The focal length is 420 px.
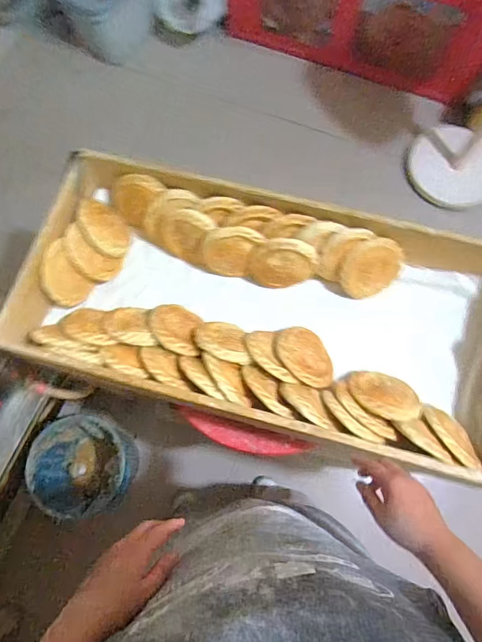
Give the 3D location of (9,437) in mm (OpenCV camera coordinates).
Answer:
(-538, 272, 989)

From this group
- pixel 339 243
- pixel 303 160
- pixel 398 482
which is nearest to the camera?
pixel 398 482

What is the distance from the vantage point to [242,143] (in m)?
2.077

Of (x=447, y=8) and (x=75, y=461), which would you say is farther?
(x=447, y=8)

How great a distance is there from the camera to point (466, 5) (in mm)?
1433

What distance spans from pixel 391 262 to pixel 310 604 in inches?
27.87

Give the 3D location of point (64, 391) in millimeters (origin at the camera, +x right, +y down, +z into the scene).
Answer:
(-431, 172, 1037)

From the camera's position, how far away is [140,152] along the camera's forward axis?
2061mm

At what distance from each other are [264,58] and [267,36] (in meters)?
0.083

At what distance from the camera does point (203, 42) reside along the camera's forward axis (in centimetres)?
182.0

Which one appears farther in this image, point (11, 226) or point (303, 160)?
point (303, 160)

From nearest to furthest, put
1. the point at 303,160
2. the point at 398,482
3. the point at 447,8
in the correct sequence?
the point at 398,482 → the point at 447,8 → the point at 303,160

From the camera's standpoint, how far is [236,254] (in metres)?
0.840

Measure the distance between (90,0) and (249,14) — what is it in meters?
0.659

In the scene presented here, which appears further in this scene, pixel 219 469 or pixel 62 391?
pixel 219 469

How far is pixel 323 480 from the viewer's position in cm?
123.2

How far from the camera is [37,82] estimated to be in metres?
1.836

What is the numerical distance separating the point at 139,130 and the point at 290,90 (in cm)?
73.5

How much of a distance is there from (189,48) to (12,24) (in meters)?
0.732

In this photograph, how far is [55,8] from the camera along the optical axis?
1754mm

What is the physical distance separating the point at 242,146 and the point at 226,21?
20.12 inches

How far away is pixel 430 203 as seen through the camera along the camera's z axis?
1.692 metres

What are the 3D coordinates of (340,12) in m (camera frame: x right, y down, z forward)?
(0.386, -1.192, 1.637)
